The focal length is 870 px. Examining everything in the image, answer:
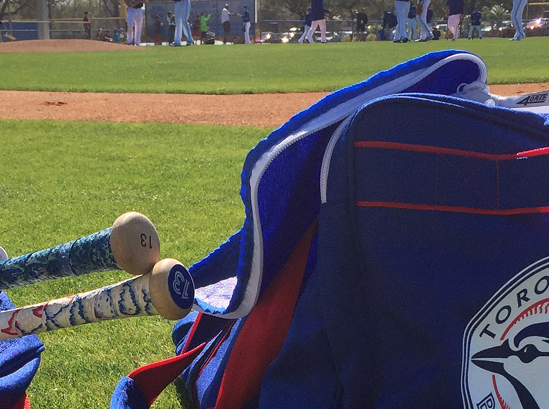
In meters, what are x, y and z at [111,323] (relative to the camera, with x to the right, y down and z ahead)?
(-0.51, 0.37, 2.67)

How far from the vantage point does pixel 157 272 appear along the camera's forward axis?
1349mm

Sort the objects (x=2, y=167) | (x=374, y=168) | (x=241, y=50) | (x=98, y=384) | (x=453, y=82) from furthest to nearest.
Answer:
(x=241, y=50), (x=2, y=167), (x=98, y=384), (x=453, y=82), (x=374, y=168)

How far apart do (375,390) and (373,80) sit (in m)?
0.53

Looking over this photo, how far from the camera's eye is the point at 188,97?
975 cm

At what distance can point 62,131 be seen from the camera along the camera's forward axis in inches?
273

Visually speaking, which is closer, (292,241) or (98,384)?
(292,241)

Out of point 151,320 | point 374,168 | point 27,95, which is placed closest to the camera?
point 374,168

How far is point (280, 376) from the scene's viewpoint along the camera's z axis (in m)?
1.54

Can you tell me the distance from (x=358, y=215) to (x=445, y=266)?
163mm

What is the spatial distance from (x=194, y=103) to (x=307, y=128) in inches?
301

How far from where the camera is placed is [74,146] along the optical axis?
20.1 ft

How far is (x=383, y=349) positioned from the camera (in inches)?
56.3

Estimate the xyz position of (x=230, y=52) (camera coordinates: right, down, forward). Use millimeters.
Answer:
(-1059, -3598, 21059)

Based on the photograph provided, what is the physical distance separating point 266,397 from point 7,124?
631 cm

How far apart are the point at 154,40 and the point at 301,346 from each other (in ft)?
120

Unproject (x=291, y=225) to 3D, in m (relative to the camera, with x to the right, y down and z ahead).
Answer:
(0.03, 0.04, 1.59)

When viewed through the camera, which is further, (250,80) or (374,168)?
(250,80)

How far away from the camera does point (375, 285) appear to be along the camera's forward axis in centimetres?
142

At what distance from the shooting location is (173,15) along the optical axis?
1578 inches

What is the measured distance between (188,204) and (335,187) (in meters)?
2.84

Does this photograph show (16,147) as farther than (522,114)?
Yes

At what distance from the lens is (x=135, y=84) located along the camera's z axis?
1124 centimetres
